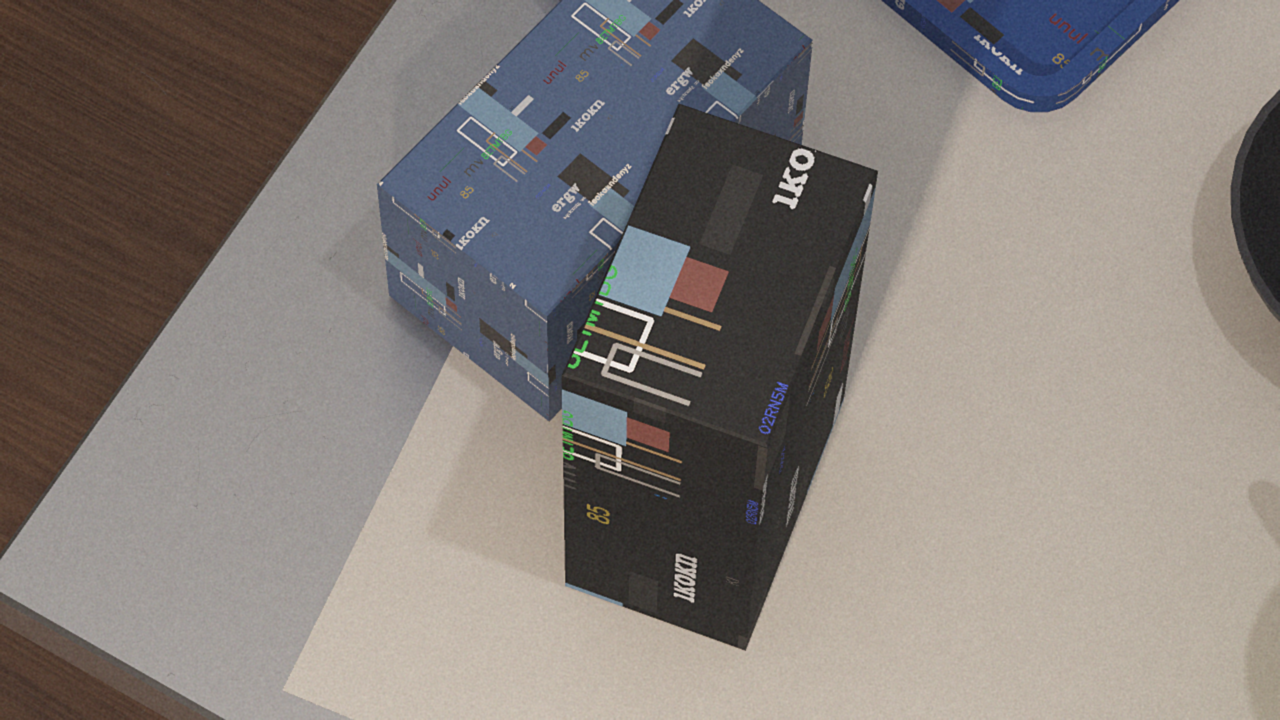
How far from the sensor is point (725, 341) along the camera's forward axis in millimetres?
1016

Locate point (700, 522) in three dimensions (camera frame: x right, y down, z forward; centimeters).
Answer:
(1.8, 4.7, 106.8)

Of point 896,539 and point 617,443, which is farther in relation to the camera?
point 896,539

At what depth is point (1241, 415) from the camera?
46.57 inches

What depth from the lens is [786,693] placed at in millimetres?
1140

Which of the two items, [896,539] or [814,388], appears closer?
[814,388]

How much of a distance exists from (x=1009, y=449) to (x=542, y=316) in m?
0.168

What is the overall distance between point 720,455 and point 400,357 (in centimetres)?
19.8

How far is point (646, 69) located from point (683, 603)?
0.547ft

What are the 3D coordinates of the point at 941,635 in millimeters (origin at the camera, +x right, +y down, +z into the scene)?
(94, 86, 1149)

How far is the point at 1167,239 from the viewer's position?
121.0 cm

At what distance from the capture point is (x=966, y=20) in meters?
1.241

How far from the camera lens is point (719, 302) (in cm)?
102.1

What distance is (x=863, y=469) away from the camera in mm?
1173

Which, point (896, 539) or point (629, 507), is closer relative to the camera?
point (629, 507)

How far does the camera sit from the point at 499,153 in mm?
1131

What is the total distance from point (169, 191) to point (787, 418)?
117.7 cm
